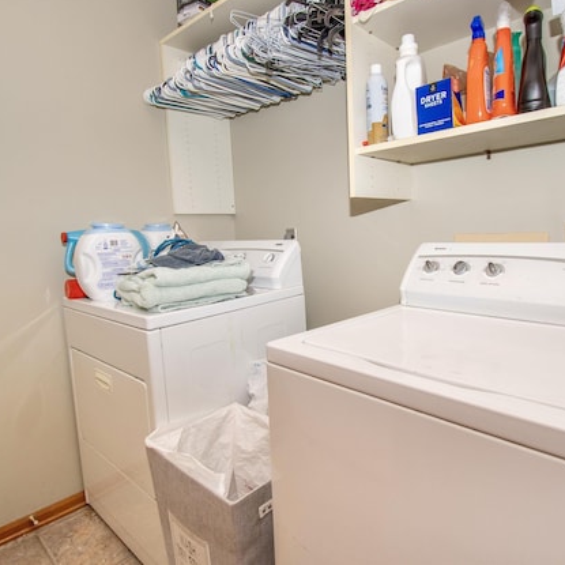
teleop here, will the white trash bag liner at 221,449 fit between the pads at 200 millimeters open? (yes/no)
No.
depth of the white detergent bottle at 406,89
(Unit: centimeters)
Estimated at 127.9 centimeters.
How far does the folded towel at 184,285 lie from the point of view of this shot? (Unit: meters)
Approximately 1.376 meters.
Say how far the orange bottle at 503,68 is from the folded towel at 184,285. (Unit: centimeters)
Estimated: 97.0 centimeters.
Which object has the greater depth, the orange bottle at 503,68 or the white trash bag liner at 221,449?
It would be the white trash bag liner.
